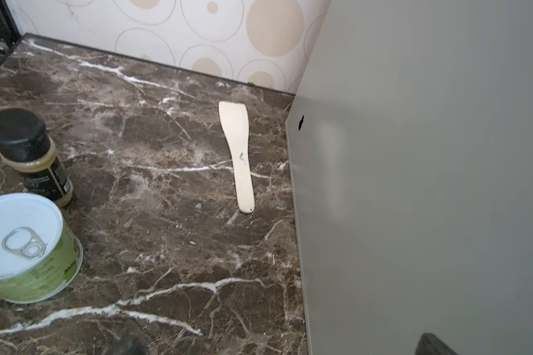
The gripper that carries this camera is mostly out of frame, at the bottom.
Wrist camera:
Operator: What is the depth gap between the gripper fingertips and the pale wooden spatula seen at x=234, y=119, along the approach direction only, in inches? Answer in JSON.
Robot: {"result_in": 16.3}
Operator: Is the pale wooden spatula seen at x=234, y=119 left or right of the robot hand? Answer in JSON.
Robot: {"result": "left"}
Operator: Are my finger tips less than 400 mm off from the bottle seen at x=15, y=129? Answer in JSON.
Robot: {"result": true}
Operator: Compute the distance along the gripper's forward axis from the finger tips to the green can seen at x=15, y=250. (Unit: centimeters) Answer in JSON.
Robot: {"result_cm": 12.3}
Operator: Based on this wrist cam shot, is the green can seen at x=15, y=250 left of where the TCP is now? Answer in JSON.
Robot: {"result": true}
